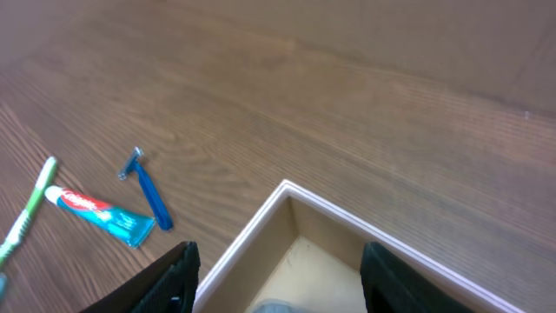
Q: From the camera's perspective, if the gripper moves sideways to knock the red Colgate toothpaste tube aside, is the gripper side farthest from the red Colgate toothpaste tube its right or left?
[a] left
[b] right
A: b
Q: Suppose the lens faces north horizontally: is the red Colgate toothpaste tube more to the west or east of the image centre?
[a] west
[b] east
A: a
